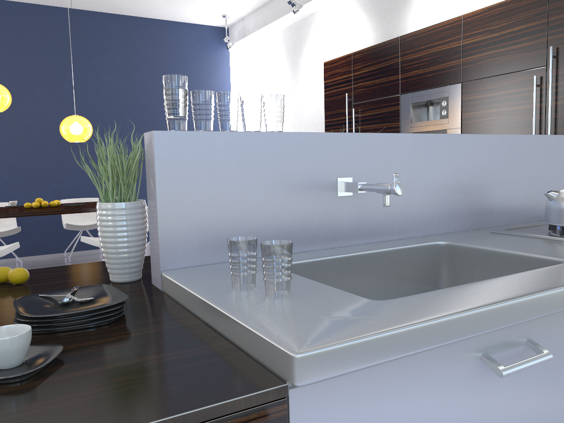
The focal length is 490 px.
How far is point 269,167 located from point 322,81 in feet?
17.1

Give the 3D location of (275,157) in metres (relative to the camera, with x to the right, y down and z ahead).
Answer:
(-0.02, -0.17, 1.53)

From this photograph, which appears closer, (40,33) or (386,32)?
(386,32)

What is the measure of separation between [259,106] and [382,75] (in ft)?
13.8

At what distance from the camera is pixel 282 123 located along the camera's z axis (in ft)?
5.12

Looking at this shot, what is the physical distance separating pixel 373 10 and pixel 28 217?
210 inches

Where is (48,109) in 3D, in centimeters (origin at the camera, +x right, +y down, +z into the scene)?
(-331, -144, 692)

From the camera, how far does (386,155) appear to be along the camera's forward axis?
1756 mm

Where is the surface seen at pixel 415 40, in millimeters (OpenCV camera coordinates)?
(1340, -1723, 4921)

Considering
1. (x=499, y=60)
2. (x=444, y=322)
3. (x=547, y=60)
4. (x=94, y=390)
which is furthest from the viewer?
(x=499, y=60)

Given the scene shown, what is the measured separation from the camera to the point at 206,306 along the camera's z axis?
42.1 inches

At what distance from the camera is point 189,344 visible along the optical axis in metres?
0.95

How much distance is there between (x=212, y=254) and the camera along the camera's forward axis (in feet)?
4.75

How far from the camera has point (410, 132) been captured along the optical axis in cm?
507

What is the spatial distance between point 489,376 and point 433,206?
37.7 inches

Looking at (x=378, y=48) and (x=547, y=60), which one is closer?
(x=547, y=60)

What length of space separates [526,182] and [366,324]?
1.63 meters

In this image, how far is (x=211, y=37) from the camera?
8034 millimetres

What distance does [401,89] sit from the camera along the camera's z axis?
513cm

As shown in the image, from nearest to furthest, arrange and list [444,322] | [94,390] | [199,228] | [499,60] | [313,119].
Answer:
[94,390], [444,322], [199,228], [499,60], [313,119]

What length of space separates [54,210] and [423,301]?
494cm

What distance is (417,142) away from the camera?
183cm

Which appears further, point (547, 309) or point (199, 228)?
point (199, 228)
